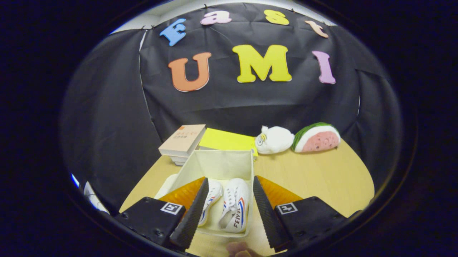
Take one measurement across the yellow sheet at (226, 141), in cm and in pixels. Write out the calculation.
Actual span ≈ 25.3 cm
Edges: (202, 137), (255, 146)
Span in pixels = √((255 − 202)² + (146 − 137)²) = 54 px
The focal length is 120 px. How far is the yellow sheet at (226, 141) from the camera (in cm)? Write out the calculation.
Depth = focal length × actual span / span in pixels = 120 × 25.3 / 54 = 56.2 cm
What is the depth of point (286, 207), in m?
0.063
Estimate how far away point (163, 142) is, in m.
0.892
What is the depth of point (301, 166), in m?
0.415
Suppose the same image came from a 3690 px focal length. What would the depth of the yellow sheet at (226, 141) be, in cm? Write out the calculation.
Depth = focal length × actual span / span in pixels = 3690 × 25.3 / 54 = 1728.8 cm
